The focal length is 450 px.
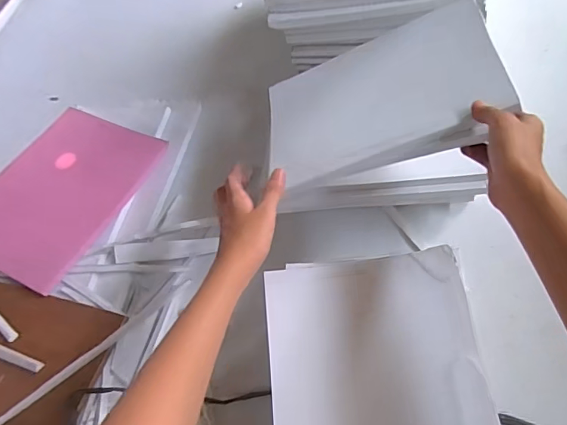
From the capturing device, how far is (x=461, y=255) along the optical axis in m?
0.583

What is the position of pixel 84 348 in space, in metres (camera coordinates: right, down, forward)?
(-0.238, 0.169, 0.598)

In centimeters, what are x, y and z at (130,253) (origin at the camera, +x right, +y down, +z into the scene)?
(-20.7, 5.8, 67.7)

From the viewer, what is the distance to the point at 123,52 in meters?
1.055

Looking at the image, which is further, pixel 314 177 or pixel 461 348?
pixel 314 177

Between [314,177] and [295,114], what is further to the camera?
[295,114]

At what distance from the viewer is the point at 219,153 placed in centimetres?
76.8

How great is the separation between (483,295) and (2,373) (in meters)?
0.599

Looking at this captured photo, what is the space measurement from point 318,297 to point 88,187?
42.9 centimetres

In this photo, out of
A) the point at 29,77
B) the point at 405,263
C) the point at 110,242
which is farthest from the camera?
the point at 29,77

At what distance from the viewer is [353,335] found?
1.493 ft

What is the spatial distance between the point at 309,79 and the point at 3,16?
33.64 inches

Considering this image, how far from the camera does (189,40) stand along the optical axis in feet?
3.516

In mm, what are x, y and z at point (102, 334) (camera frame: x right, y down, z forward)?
(-218, 152, 600)

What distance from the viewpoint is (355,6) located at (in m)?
0.568

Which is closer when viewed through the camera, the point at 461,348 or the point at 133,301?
the point at 461,348

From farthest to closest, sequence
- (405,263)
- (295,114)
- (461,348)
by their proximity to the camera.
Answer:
1. (295,114)
2. (405,263)
3. (461,348)

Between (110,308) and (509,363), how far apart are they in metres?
0.510

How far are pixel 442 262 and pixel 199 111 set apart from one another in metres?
0.495

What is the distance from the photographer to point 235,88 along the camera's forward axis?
800 mm

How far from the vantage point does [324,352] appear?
1.491 feet

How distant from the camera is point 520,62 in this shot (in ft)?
2.478

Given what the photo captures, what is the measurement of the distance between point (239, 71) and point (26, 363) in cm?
53.3
